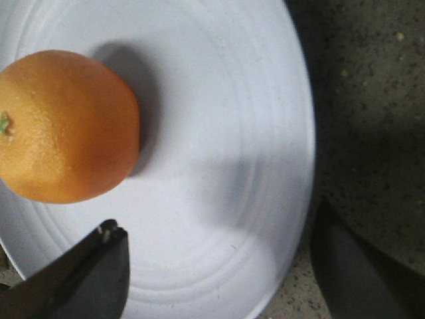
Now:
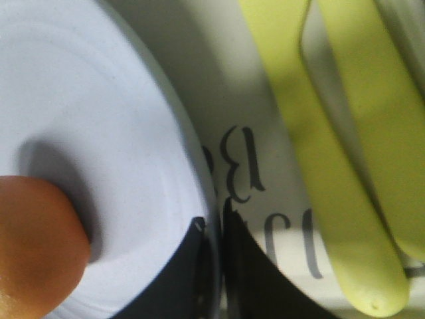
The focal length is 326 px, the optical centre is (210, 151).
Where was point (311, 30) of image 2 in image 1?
out of view
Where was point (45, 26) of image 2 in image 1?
out of view
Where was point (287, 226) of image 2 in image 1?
out of view
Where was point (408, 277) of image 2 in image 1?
out of view
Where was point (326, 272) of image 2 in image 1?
out of view
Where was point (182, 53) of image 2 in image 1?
out of view
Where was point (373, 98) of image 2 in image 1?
out of view
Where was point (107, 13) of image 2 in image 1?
out of view
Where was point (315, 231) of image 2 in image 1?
out of view
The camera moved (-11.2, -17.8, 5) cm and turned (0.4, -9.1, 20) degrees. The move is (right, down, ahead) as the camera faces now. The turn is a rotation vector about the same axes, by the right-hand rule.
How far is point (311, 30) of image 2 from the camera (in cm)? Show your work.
Match in image 1: out of view, so can't triangulate
Depth: about 9.8 cm
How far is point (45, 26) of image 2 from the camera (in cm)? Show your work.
Match in image 1: out of view, so can't triangulate
Depth: about 13.8 cm
